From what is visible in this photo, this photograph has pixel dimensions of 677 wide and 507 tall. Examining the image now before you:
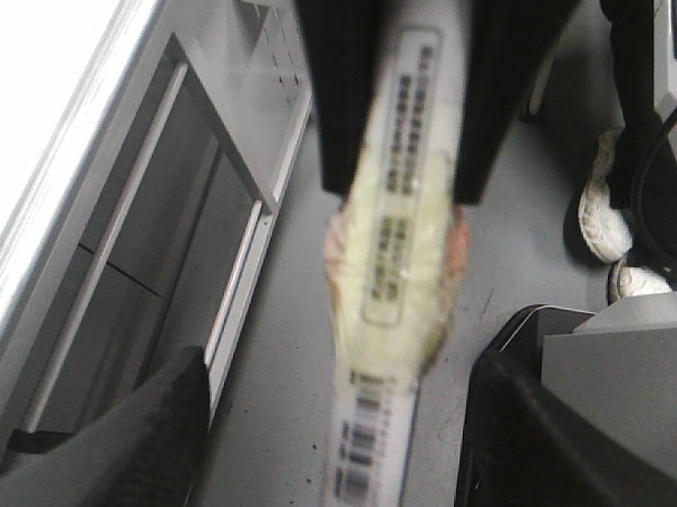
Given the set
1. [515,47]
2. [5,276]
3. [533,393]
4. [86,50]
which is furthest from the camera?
[86,50]

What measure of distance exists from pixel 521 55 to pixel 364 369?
51mm

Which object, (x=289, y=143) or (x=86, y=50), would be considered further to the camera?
(x=289, y=143)

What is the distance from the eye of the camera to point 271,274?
1120 mm

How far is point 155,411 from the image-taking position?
0.086m

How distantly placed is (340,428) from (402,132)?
48 mm

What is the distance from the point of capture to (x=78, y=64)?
0.295 meters

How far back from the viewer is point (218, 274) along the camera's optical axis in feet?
3.739

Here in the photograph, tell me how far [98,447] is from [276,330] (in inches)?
39.95

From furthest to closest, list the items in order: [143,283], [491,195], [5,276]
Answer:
[491,195] > [143,283] > [5,276]

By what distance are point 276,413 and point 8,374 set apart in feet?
2.526

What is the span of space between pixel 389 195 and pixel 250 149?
0.544 m

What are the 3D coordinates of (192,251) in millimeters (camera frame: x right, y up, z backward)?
(-308, 5, -1164)

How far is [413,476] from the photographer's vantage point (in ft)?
3.163

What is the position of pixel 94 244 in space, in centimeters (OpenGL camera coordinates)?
(-17.0, 0.6, -38.6)

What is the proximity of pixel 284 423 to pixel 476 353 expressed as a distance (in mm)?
372

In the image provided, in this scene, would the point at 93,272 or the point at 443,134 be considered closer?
the point at 443,134

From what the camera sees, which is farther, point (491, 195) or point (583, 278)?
point (491, 195)

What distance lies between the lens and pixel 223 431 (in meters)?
1.022

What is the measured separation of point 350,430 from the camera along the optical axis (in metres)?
0.089

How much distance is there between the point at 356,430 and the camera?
0.089 meters

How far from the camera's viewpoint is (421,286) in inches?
3.30

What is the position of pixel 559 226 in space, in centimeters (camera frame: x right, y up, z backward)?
(43.2, 5.3, -107.6)
